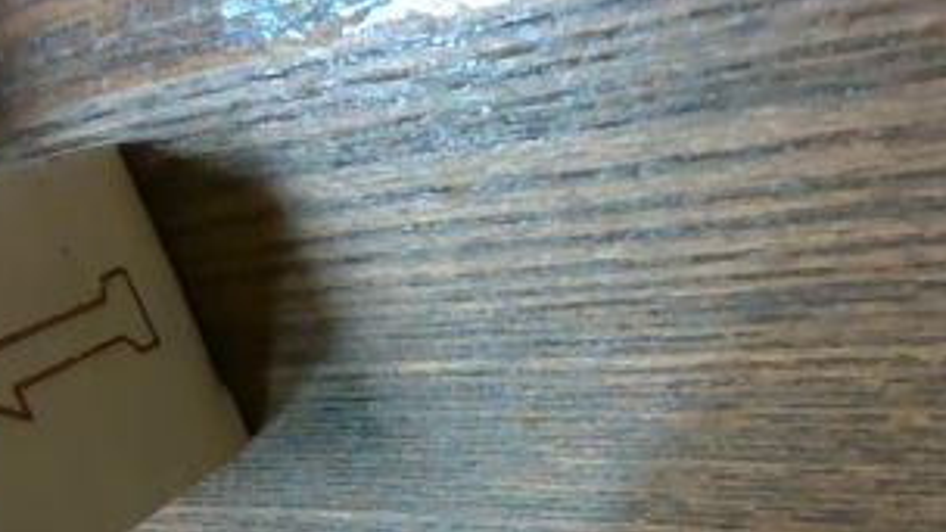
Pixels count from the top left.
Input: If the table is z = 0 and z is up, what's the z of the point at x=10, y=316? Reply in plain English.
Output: It's 18 millimeters up.
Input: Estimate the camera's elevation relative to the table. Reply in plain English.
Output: The camera is at 65 millimeters.
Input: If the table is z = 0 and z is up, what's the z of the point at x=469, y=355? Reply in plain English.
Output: It's 0 millimeters up.
